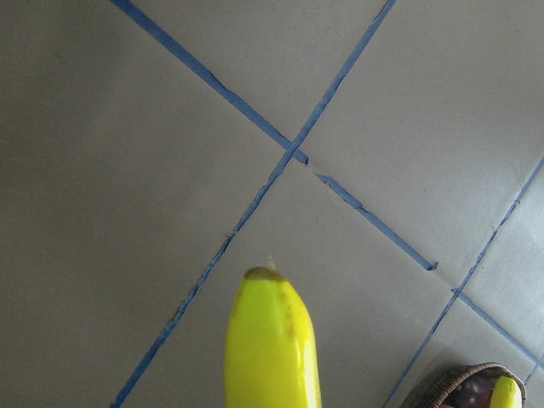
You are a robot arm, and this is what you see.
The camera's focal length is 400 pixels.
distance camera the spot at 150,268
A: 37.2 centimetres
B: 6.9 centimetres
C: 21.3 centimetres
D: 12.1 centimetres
A: 37.2 centimetres
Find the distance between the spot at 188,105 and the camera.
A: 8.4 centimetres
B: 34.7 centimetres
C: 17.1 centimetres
B: 34.7 centimetres
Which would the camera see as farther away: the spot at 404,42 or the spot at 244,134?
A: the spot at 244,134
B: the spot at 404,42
B: the spot at 404,42
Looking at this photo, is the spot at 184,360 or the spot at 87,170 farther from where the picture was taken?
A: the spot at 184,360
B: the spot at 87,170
A: the spot at 184,360
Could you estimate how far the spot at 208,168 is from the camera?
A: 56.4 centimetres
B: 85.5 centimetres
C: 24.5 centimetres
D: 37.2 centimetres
D: 37.2 centimetres
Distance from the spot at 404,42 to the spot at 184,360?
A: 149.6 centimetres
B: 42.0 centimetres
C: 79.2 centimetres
B: 42.0 centimetres
